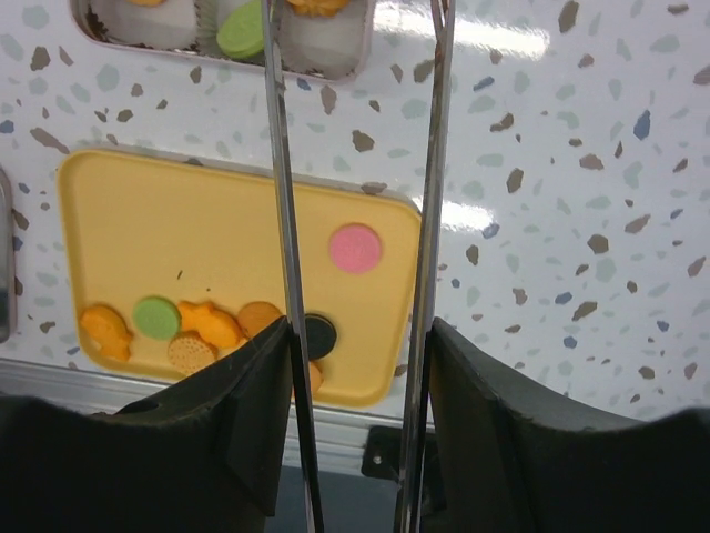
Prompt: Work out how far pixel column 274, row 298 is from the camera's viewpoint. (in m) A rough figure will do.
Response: approx. 0.40 m

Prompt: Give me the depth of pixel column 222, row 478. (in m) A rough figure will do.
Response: approx. 0.07 m

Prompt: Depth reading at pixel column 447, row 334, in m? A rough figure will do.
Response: approx. 0.12 m

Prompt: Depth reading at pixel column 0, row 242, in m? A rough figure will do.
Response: approx. 0.38 m

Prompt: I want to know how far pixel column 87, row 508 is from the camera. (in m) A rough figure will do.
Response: approx. 0.04 m

